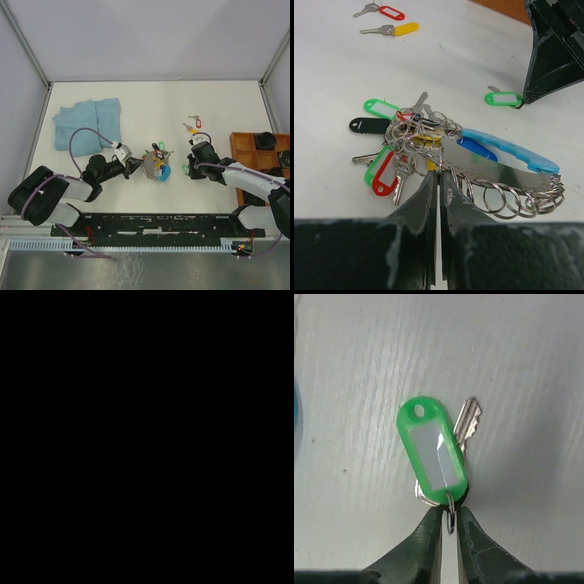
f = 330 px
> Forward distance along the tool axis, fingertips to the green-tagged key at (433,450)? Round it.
2 centimeters
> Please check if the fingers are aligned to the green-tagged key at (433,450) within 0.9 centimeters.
no
